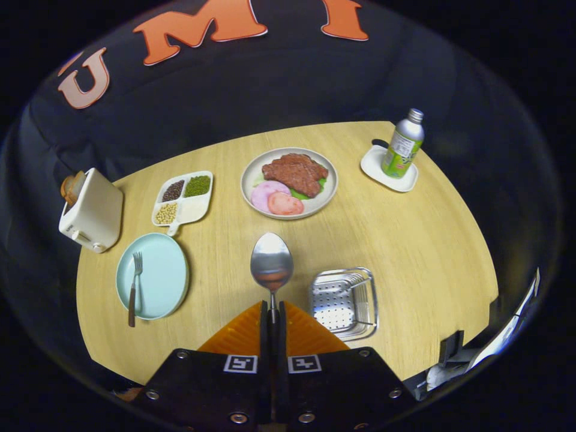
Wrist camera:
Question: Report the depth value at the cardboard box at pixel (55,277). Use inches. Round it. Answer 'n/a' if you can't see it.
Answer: n/a

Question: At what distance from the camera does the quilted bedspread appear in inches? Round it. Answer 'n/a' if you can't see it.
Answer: n/a

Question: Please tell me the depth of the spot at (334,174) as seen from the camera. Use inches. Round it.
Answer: 16 inches

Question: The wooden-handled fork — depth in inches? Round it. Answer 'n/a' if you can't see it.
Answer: 11 inches

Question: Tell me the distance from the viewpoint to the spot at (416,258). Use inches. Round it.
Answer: 12 inches

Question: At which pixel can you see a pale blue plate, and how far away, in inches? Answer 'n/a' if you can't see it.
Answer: (164,282), 12 inches

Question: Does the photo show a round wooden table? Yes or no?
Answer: Yes

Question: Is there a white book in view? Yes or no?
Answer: No

